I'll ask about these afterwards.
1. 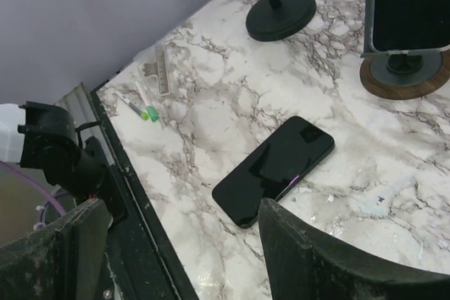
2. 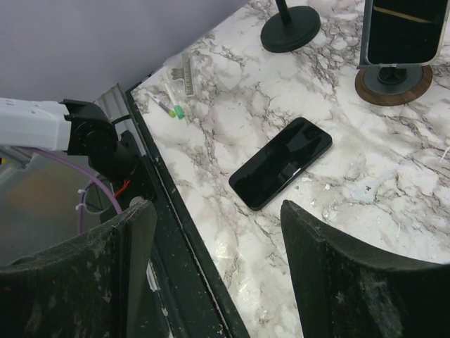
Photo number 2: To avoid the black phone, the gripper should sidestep left.
